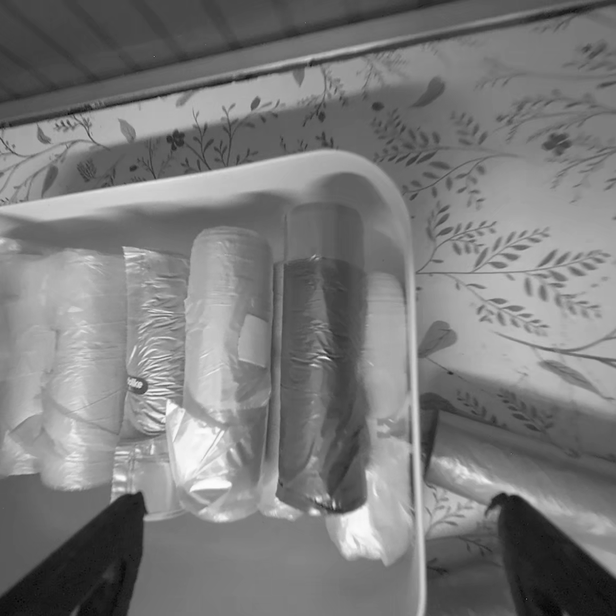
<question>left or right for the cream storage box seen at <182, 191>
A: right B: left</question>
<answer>B</answer>
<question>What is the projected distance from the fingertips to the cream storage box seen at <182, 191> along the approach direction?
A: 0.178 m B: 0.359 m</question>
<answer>A</answer>
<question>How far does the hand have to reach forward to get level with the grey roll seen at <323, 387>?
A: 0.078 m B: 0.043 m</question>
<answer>A</answer>
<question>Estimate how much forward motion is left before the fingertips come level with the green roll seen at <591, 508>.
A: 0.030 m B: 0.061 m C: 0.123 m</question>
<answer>B</answer>
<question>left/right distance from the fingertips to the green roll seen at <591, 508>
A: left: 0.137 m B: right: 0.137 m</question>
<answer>B</answer>
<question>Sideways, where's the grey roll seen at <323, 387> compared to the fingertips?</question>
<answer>left: 0.001 m</answer>
